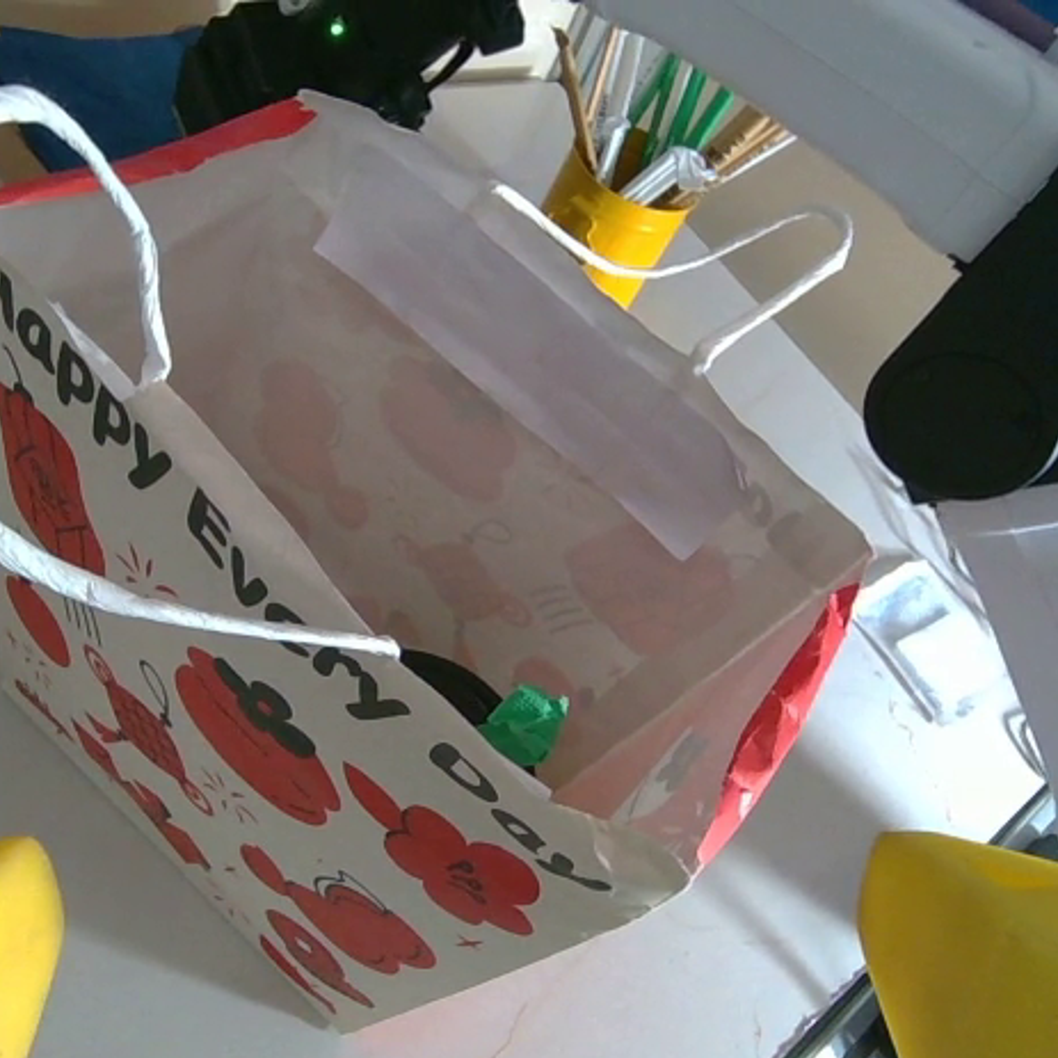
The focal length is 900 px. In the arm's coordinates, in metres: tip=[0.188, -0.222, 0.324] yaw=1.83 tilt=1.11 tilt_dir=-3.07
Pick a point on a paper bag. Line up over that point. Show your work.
Paper bag: pixel (284, 755)
Going straight down, the gripper lands: below the picture
Offset right in the picture ≈ -0.001 m
Offset up in the picture ≈ 0.061 m
Picture right, in the arm's axes = (cos(yaw), sin(yaw)) = (cos(1.83), sin(1.83)) = (-0.256, 0.967)
Picture up, in the arm's axes = (-sin(yaw), cos(yaw)) = (-0.967, -0.256)
Move = offset right × picture right + offset up × picture up = -0.001 × (-0.256, 0.967) + 0.061 × (-0.967, -0.256) = (-0.059, -0.017) m
New position = tip + move = (0.188, -0.222) + (-0.059, -0.017) = (0.129, -0.239) m
Length of the move = √((-0.059)² + (-0.017)²) = 0.061 m
Lined up to begin with (within 0.02 m)? 0.061 ≥ 0.02, so no
